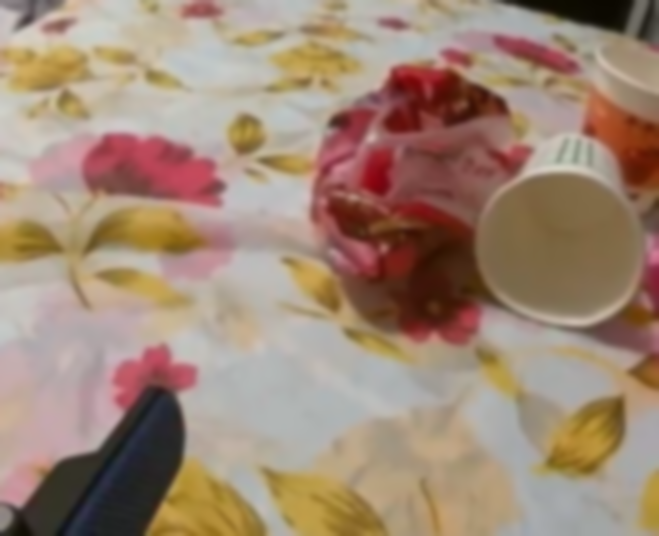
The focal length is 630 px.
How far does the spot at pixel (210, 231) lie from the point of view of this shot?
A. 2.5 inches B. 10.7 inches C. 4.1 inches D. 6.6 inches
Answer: B
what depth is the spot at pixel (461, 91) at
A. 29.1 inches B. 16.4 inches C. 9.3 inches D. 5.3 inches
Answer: C
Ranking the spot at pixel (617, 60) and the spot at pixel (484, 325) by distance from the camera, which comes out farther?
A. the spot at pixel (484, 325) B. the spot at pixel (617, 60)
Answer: B
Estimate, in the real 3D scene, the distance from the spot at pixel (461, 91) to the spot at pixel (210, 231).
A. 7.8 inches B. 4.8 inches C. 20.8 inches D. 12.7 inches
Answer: B
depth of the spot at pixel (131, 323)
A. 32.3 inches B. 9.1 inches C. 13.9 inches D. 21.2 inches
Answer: B
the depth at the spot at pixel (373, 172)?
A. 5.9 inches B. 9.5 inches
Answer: B
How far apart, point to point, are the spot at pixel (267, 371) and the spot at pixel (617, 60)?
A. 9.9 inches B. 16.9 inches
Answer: A
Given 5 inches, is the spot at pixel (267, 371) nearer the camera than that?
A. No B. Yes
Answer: A
